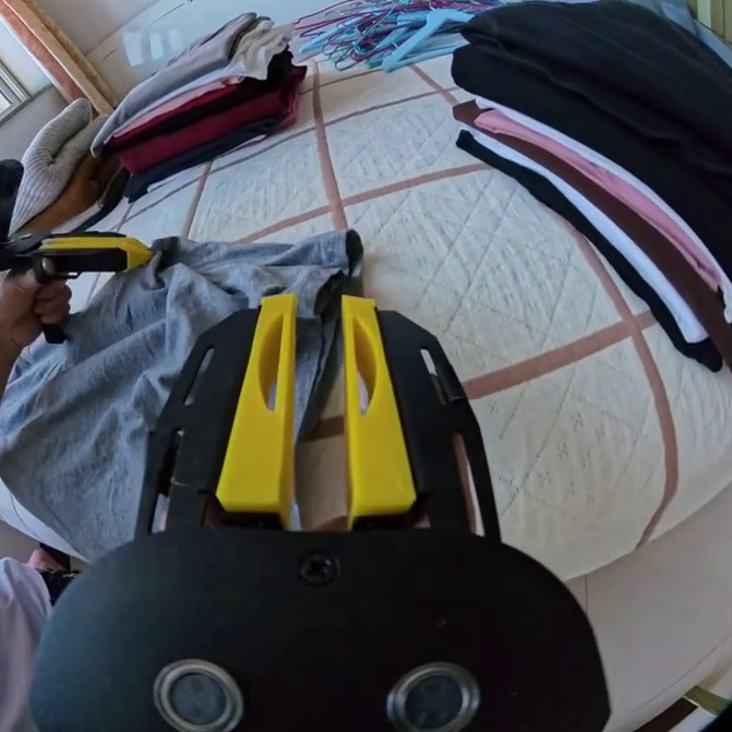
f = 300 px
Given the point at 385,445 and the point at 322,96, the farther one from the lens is the point at 322,96.
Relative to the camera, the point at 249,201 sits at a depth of 27.7 cm.
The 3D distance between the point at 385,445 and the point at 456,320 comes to 13.1 cm.
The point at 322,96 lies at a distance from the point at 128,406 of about 49.7 cm.
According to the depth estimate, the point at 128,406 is 19.0 cm from the camera.
